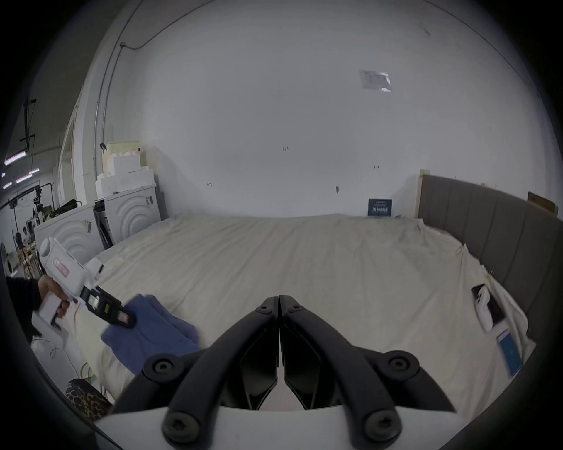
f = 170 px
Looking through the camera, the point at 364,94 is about 0.786 m away.
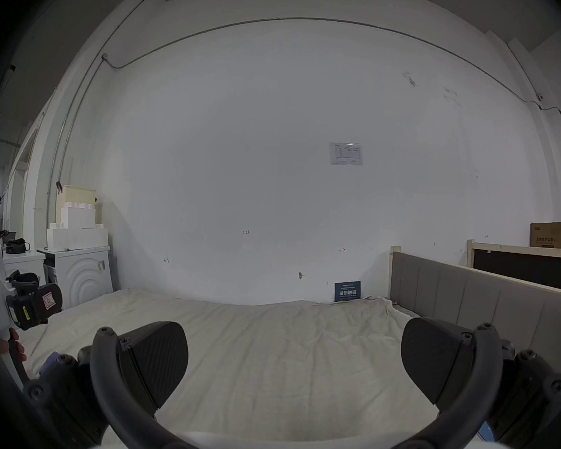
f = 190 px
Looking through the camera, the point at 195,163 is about 1.269 m away.
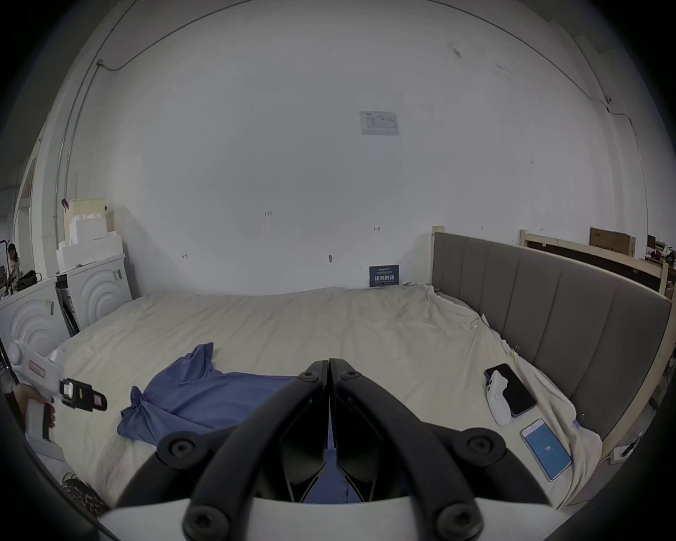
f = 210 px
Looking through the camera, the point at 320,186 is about 1.091 m away.
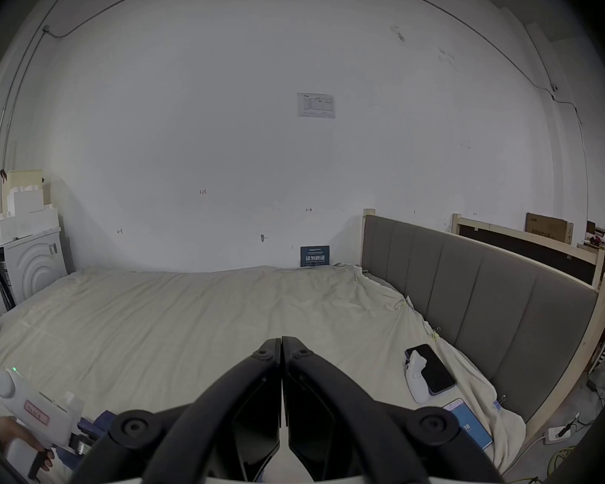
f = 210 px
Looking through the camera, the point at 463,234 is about 1.317 m away.
